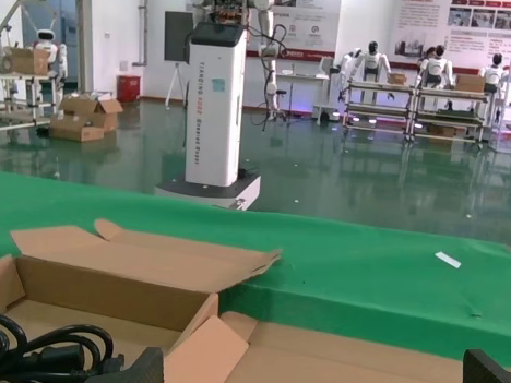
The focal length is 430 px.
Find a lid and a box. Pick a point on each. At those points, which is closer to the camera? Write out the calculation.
Lid: pixel (230, 265), depth ≈ 57.6 cm
Box: pixel (466, 83), depth ≈ 579.5 cm
Comparison: 57.6 < 579.5
Closer: lid
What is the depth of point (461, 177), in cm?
432.2
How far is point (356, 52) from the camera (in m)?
6.123
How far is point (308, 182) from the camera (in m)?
3.833
